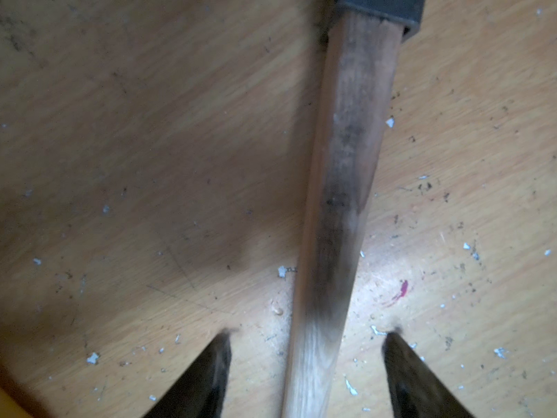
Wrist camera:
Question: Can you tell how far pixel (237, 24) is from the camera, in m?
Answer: 0.095 m

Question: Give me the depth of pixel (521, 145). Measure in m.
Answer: 0.096 m

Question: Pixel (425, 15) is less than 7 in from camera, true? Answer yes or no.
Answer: yes

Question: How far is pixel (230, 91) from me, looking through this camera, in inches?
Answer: 3.9 in

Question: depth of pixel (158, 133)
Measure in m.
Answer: 0.106 m

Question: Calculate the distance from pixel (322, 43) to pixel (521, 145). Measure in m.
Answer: 0.099 m

